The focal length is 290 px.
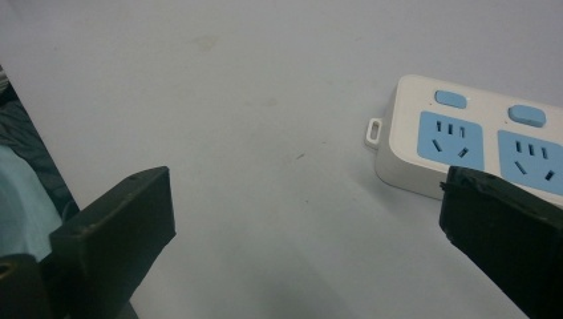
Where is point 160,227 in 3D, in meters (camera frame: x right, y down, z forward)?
(-0.035, 0.020, 0.083)

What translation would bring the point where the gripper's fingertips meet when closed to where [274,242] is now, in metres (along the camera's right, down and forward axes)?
(-0.013, 0.039, 0.044)

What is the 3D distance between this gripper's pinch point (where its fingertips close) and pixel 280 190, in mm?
63

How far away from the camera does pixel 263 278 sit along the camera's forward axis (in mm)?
147

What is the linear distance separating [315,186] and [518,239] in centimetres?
11.3

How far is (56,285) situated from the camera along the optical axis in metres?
0.06

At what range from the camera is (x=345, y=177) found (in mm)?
179

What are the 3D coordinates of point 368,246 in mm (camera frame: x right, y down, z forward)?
(47, 47, 156)

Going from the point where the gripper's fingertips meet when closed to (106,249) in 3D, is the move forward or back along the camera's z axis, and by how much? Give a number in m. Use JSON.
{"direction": "back", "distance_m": 0.049}

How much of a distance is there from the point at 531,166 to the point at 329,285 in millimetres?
122

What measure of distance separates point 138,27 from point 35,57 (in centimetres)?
8.6

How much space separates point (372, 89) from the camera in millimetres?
220

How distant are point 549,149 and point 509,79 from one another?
101 millimetres

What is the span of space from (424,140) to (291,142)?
0.08 m

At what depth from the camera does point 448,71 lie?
0.23 metres

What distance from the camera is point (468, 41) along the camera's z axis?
0.25 m

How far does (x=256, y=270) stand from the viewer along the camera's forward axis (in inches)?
5.86

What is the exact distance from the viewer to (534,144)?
0.16 m

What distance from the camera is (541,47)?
0.25m

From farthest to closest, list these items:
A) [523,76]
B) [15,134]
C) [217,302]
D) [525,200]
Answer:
[523,76] > [15,134] > [217,302] > [525,200]

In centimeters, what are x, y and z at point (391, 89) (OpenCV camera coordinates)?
(8.4, -5.3, 22.0)

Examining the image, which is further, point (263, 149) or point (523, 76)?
point (523, 76)

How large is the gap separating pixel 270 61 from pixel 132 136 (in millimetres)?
120

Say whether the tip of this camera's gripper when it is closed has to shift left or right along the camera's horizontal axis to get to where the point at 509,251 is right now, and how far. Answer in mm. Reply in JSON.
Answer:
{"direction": "right", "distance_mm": 47}

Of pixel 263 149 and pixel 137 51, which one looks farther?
pixel 137 51

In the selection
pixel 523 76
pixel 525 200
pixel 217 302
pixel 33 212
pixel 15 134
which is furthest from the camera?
pixel 523 76

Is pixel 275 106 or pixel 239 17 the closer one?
pixel 275 106
